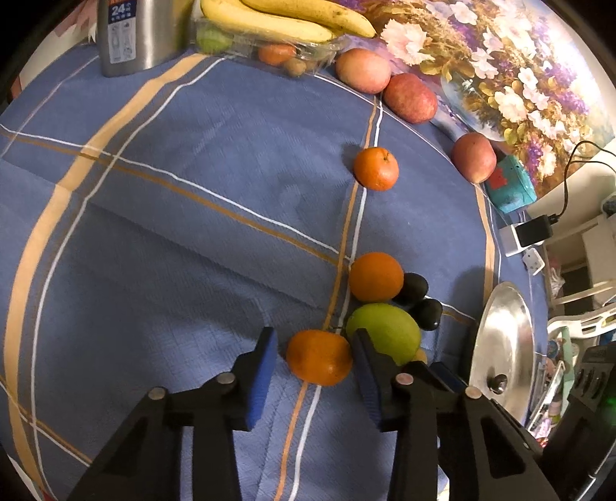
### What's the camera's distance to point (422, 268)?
7.6 inches

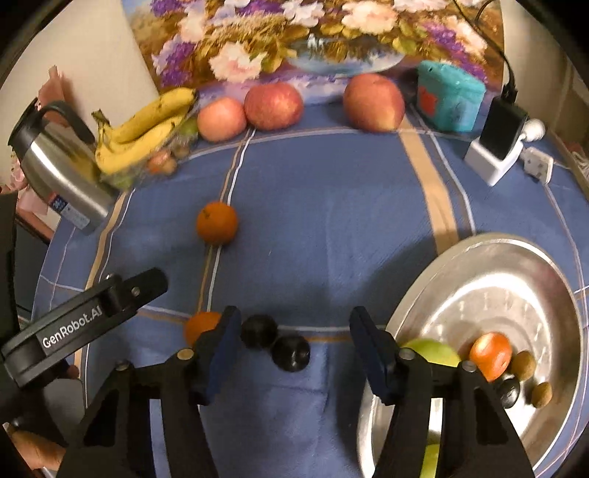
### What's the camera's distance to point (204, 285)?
7.4 inches

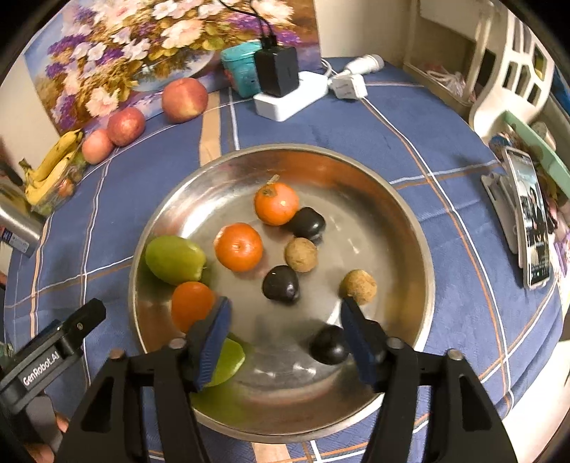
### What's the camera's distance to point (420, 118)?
9.3 inches

